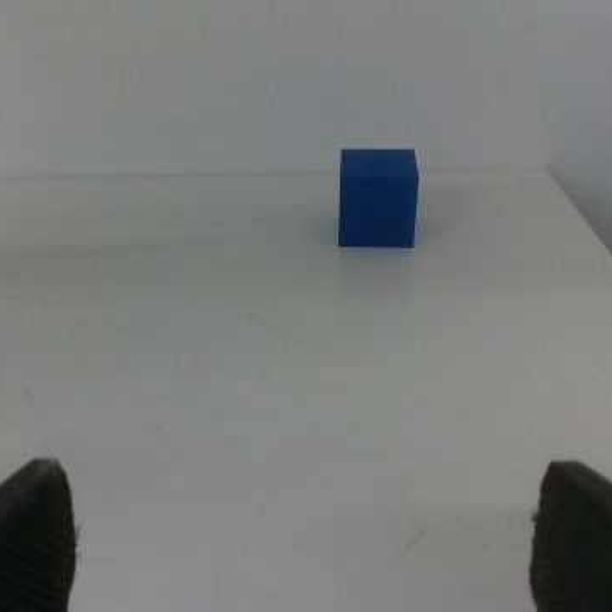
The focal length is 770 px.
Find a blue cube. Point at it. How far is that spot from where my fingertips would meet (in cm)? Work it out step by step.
Where the fingertips would meet: pixel (301, 517), depth ≈ 11.9 cm
Blue cube: pixel (379, 175), depth ≈ 48.8 cm
Forward = object depth − fingertip depth = 48.8 − 11.9 = 36.9 cm
Right of the fingertips ≈ 7.3 cm
Down from the fingertips ≈ -11.7 cm
Straight-line distance = √(forward² + right² + down²) = √(36.9² + 7.3² + (-11.7)²) = 39.4 cm
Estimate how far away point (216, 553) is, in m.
0.296
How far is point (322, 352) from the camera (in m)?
0.412
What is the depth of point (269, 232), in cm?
54.8
